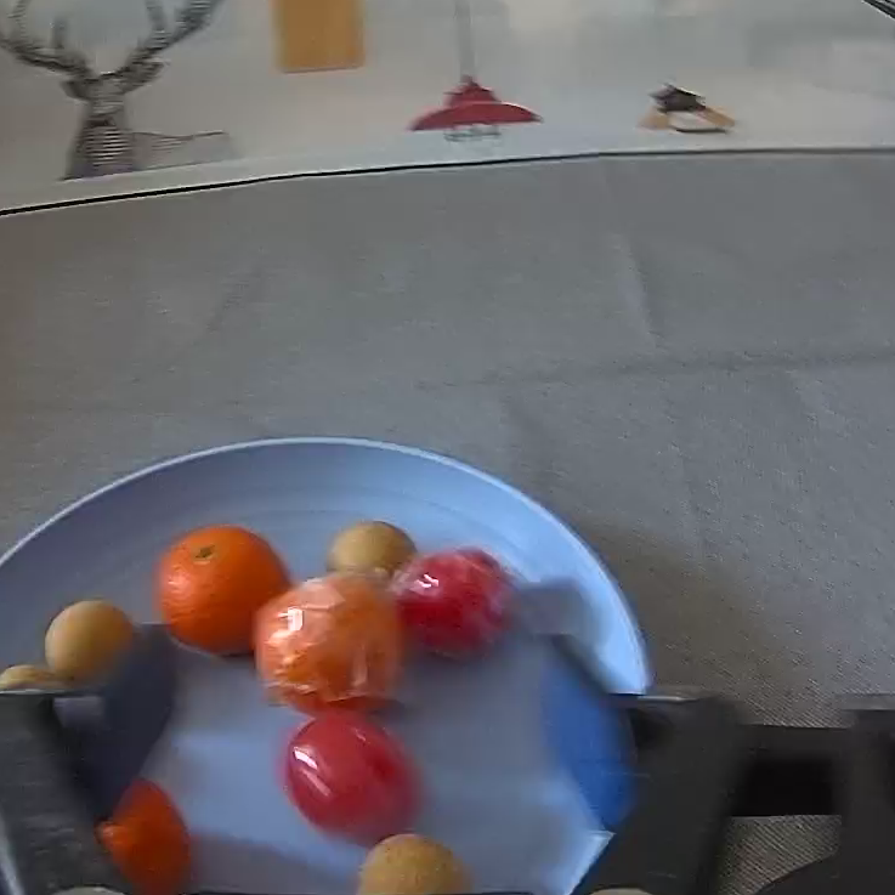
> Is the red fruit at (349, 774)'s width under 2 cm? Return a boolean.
False
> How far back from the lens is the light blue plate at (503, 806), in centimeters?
It's 20.7 cm away.
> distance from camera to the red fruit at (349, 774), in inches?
The camera is 7.9 in from the red fruit at (349, 774).
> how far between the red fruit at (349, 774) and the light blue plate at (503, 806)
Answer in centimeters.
~4.0 cm
